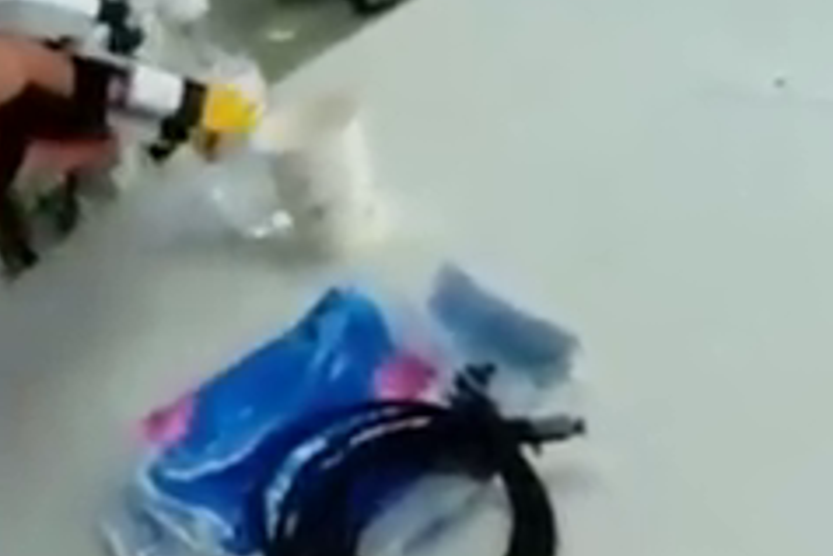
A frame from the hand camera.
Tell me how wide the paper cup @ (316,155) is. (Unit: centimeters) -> Roughly 5.6 centimeters
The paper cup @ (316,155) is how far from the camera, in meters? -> Roughly 0.394 meters
